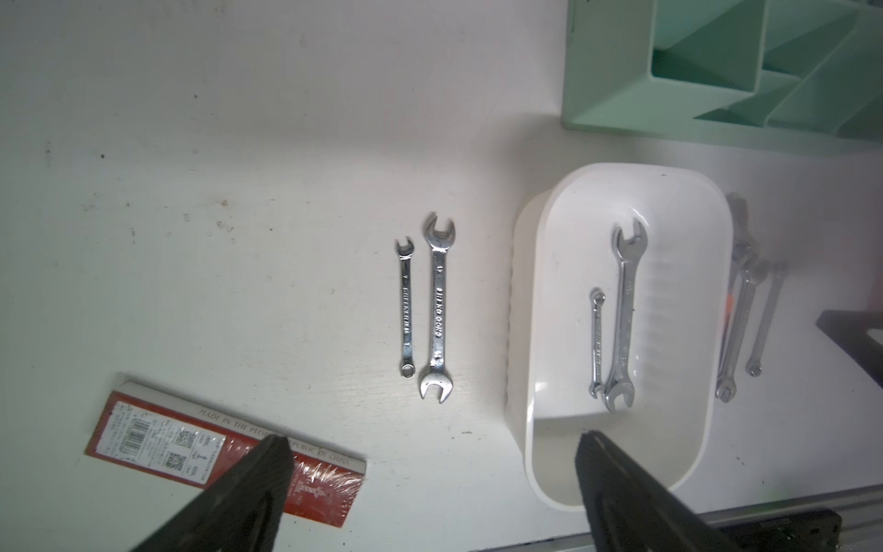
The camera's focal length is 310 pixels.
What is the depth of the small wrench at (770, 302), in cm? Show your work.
True size ≈ 12.1 cm
Opposite edges: (752, 375), (781, 262)
Size in pixels = √((781 - 752)² + (375 - 262)²) = 117 px
Distance = focal length × true size / size in pixels = 310 × 12.1 / 117 = 32.1 cm
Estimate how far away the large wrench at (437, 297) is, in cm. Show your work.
True size ≈ 12.4 cm
Opposite edges: (436, 385), (438, 233)
Size in pixels = √((438 - 436)² + (385 - 233)²) = 152 px
Distance = focal length × true size / size in pixels = 310 × 12.4 / 152 = 25.3 cm
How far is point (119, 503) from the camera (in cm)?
23.8
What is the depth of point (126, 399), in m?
0.217
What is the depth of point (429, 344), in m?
0.271
